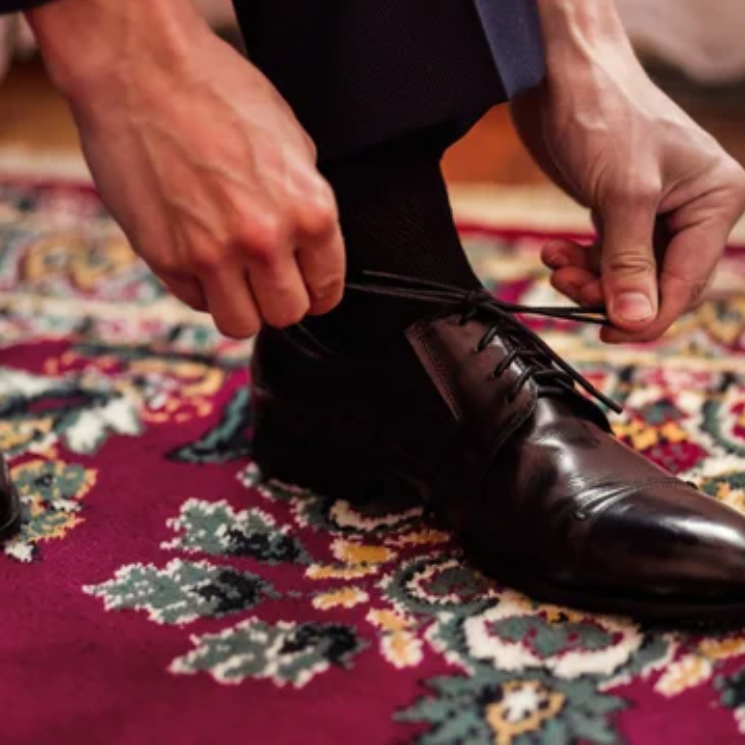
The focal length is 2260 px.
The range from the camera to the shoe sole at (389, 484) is 1.046 m.
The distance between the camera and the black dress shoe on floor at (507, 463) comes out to 0.971 m.
